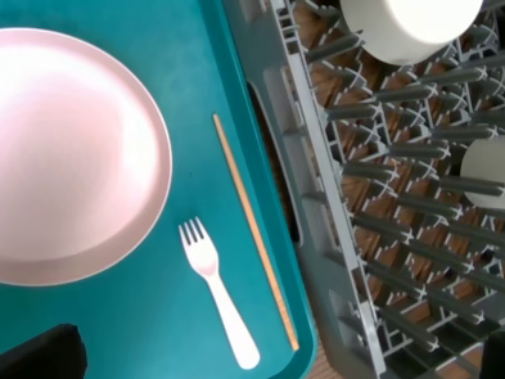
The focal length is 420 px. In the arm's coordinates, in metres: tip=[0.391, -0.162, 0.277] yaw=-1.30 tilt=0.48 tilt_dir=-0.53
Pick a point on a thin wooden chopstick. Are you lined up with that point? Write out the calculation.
Thin wooden chopstick: at (221, 132)
Going straight down, the gripper lands at: (169, 201)
Offset right in the picture ≈ 0.047 m
Offset up in the picture ≈ 0.056 m
Picture right, in the arm's axes = (cos(yaw), sin(yaw)) = (cos(-1.30), sin(-1.30)) = (0.267, -0.964)
Picture up, in the arm's axes = (-sin(yaw), cos(yaw)) = (0.964, 0.267)
Move = offset right × picture right + offset up × picture up = 0.047 × (0.267, -0.964) + 0.056 × (0.964, 0.267) = (0.067, -0.030) m
Goal = tip + move = (0.391, -0.162) + (0.067, -0.030) = (0.458, -0.192) m
Length of the move = √(0.067² + (-0.030)²) = 0.073 m
Lined up (within 0.02 m)? 0.073 ≥ 0.02, so no
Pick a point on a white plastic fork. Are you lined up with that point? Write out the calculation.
White plastic fork: at (198, 244)
Going straight down, the gripper lands at: (169, 201)
Offset right in the picture ≈ 0.025 m
Offset up in the picture ≈ -0.041 m
Picture right, in the arm's axes = (cos(yaw), sin(yaw)) = (cos(-1.30), sin(-1.30)) = (0.267, -0.964)
Picture up, in the arm's axes = (-sin(yaw), cos(yaw)) = (0.964, 0.267)
Move = offset right × picture right + offset up × picture up = 0.025 × (0.267, -0.964) + (-0.041) × (0.964, 0.267) = (-0.033, -0.035) m
Goal = tip + move = (0.391, -0.162) + (-0.033, -0.035) = (0.358, -0.197) m
Length of the move = √((-0.033)² + (-0.035)²) = 0.048 m
Lined up (within 0.02 m)? 0.048 ≥ 0.02, so no
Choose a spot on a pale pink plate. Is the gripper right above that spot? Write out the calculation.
Pale pink plate: at (27, 147)
Going straight down, the gripper lands at: (169, 201)
Offset right in the picture ≈ -0.101 m
Offset up in the picture ≈ 0.043 m
Picture right, in the arm's axes = (cos(yaw), sin(yaw)) = (cos(-1.30), sin(-1.30)) = (0.267, -0.964)
Picture up, in the arm's axes = (-sin(yaw), cos(yaw)) = (0.964, 0.267)
Move = offset right × picture right + offset up × picture up = -0.101 × (0.267, -0.964) + 0.043 × (0.964, 0.267) = (0.014, 0.109) m
Goal = tip + move = (0.391, -0.162) + (0.014, 0.109) = (0.405, -0.053) m
Length of the move = √(0.014² + 0.109²) = 0.110 m
Lined up (within 0.02 m)? 0.110 ≥ 0.02, so no
